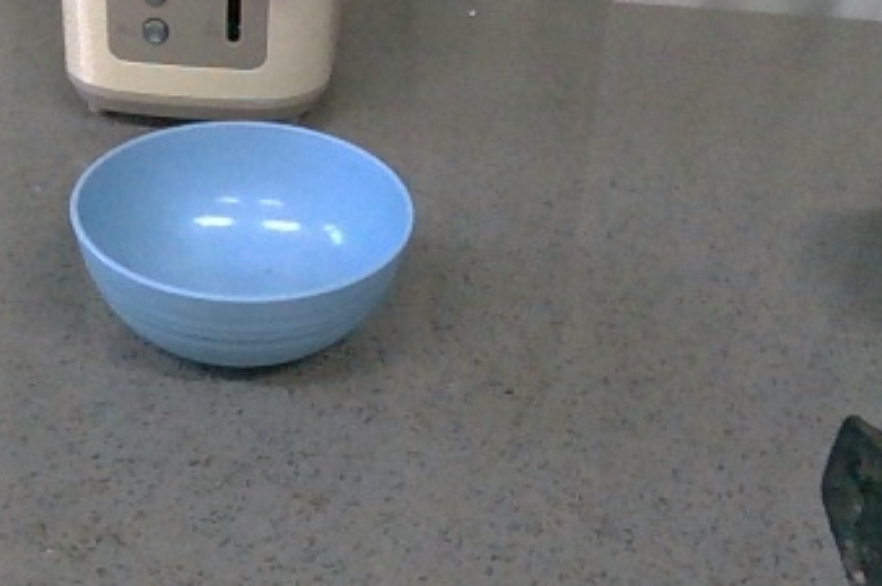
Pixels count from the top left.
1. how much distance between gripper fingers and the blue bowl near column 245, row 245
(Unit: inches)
14in
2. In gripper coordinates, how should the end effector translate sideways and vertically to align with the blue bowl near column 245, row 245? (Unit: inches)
left by 1in / down by 7in
